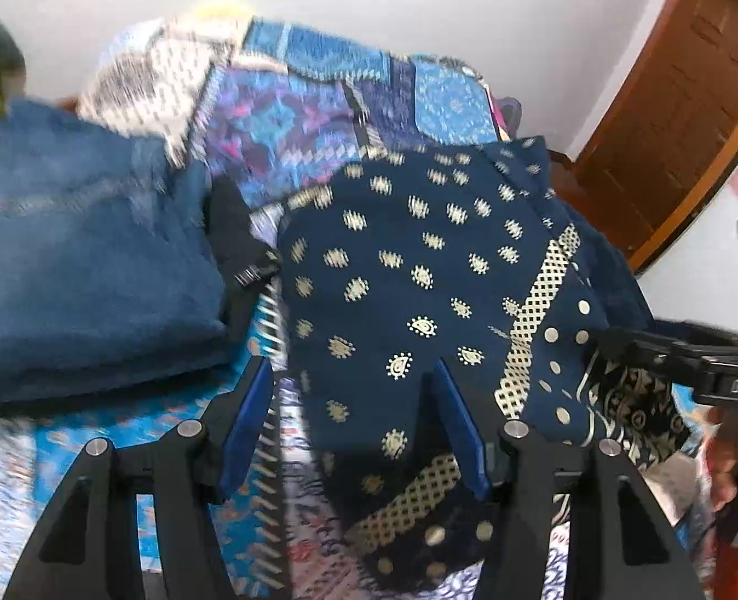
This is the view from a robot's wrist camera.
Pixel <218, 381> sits 19.8 centimetres from the camera.
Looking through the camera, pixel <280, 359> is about 20.9 centimetres away.
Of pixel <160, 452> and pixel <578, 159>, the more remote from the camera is pixel <578, 159>.
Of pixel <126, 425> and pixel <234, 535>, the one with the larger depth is pixel <126, 425>.
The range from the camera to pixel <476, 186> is 18.4 centimetres.
